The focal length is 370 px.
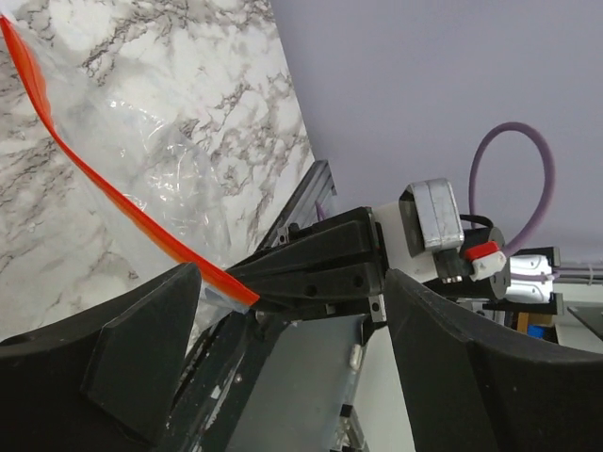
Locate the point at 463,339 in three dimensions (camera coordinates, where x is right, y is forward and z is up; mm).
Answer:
(34, 77, -23)

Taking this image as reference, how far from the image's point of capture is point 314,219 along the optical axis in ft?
2.50

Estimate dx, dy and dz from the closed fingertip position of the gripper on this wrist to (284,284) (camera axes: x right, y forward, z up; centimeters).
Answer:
(-0.7, 9.9, -1.8)

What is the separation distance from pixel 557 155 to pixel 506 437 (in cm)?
74.2

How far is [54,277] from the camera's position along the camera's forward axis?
29.0cm

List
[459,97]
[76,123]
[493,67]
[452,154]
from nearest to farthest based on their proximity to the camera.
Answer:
1. [76,123]
2. [493,67]
3. [459,97]
4. [452,154]

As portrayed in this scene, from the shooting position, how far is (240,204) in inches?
20.83

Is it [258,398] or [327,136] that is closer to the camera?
[258,398]

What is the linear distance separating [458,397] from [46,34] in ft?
1.21

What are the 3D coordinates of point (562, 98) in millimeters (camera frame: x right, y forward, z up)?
(423, 596, 216)

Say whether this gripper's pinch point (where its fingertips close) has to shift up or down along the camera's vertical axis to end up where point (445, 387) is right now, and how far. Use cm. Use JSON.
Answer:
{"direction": "down", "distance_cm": 1.7}

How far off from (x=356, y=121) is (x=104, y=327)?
708mm

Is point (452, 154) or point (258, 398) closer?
point (258, 398)

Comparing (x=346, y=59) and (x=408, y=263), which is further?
(x=346, y=59)

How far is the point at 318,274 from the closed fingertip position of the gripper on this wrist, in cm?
9.9

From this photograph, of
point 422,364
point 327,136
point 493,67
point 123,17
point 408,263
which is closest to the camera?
point 422,364

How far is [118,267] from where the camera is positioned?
13.53 inches

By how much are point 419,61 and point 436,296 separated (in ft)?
2.06

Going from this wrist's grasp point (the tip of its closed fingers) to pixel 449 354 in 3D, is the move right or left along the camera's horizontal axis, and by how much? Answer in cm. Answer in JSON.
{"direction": "right", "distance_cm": 3.9}

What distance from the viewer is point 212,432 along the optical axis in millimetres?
456

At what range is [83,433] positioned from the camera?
76mm

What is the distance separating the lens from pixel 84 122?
0.32m

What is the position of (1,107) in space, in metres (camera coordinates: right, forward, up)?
(-0.216, 0.260, 0.087)

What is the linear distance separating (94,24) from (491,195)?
70.6 centimetres

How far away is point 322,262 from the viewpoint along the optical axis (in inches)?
9.76

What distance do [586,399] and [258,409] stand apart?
1.889 ft

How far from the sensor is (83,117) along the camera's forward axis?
315 mm
